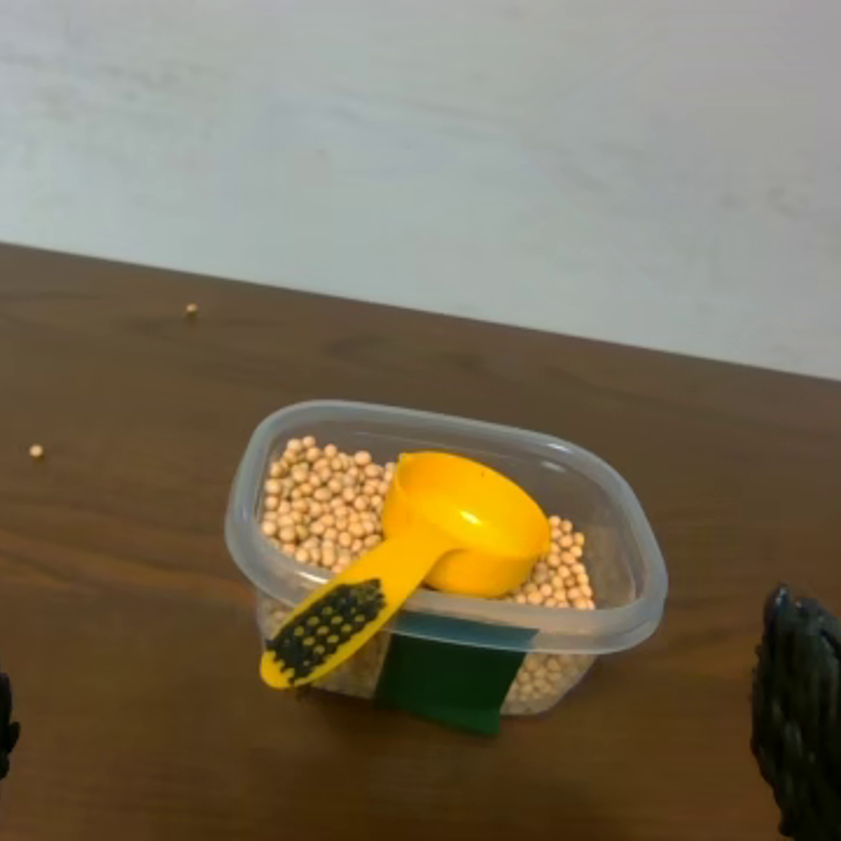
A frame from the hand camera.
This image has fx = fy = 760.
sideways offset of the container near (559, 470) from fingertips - 8 cm right
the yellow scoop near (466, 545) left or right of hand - Right
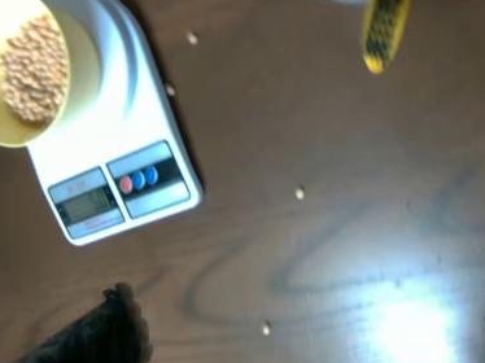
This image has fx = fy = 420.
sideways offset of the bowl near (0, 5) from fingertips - 23 cm left
